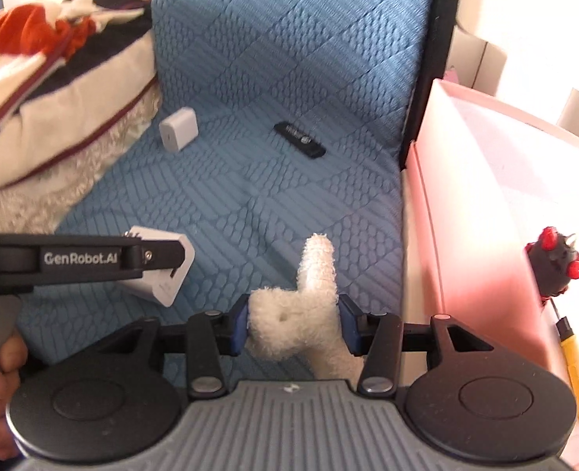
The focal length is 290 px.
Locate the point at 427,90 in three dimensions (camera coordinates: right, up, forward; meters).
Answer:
(0.153, 0.160, 0.265)

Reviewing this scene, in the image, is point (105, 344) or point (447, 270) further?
point (447, 270)

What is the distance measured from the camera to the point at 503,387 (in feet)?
0.149

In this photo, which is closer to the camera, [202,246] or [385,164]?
[202,246]

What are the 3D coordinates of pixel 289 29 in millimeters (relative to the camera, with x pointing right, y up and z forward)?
(-1, 237, 273)

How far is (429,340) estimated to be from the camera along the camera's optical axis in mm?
80

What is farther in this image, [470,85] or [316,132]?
[470,85]

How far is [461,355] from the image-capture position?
61mm

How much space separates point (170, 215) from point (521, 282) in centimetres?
29.7

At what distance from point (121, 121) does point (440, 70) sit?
383mm

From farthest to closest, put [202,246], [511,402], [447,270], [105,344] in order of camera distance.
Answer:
[202,246] → [447,270] → [105,344] → [511,402]

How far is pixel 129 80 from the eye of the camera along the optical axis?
0.296 m

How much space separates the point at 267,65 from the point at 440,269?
0.991ft

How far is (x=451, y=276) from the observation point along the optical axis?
20.4 centimetres

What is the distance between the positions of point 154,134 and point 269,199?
0.200 m

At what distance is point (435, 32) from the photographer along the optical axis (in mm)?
215

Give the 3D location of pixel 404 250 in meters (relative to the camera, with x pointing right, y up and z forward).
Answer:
(0.123, -0.016, 0.293)

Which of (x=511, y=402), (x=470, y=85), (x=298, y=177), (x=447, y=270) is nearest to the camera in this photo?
(x=511, y=402)

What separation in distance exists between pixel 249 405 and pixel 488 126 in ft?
1.129

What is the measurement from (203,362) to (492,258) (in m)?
0.165

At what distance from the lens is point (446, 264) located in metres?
0.216

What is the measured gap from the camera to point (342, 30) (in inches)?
10.17

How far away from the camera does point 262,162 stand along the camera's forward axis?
1.086ft
